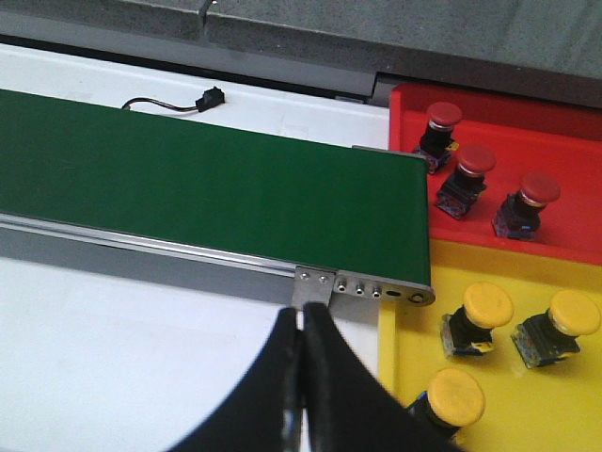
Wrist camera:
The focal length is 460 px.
Compute the lateral displacement of the red button near [444, 113] from the center of the fingertips. Measure in cm. No need to be exact. Format: JSON Count right as positive.
=> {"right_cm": 15}
Would the hand remain short of the yellow button near [456, 397] following a 7.1 centimetres forward move along its axis? Format: JSON
=> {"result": true}
Which way and how far, horizontally and vertically, to line the fingers up with the yellow tray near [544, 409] in cm? No need to be exact. Format: JSON Positive means right and down.
=> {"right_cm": 20, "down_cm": 21}
To get my fingers lined up with the yellow button near [456, 397], which way and how far do I move sideways in cm? No need to be exact. Format: JSON Count right as positive.
=> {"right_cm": 10}
remaining end effector advance to the red button near [444, 113] in cm? No need to be exact. Format: JSON
=> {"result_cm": 41}
In the direction the gripper is pointing, how far off is the yellow tray in cm? No need to be exact. Format: JSON
=> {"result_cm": 21}
in gripper frame, up/down to the yellow button near [456, 397] in cm? No need to be exact. Format: JSON Positive means down.
=> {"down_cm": 15}
